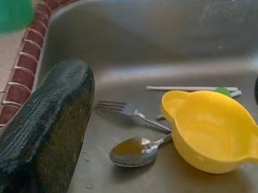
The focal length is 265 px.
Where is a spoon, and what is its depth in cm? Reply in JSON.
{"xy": [134, 150], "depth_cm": 31.8}
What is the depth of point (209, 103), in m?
0.351
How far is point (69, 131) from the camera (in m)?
0.074
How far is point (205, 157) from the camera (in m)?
0.289
